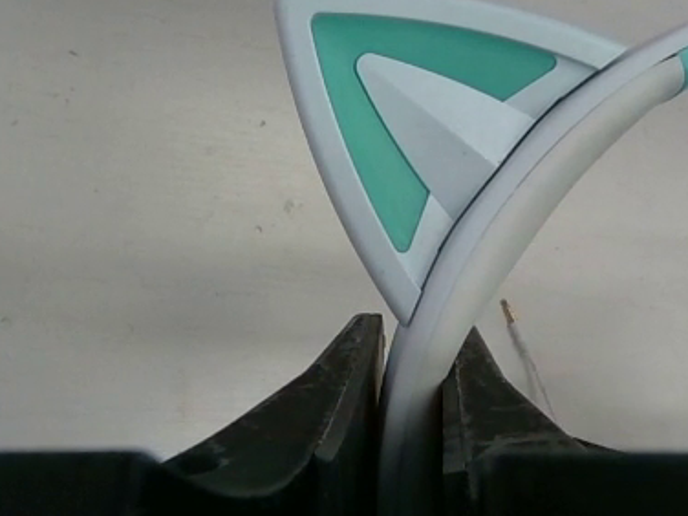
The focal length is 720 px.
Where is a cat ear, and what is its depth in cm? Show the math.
Location: (421, 86)
Edges: (279, 0), (494, 170)
Size in the image = √((494 - 279)² + (170 - 0)²) = 274 px
True size ≈ 4.1 cm
Distance = focal length · true size / size in the image = 720 · 4.1 / 274 = 10.8 cm
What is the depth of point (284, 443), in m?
0.083
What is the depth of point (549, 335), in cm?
43.7
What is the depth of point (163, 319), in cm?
35.9
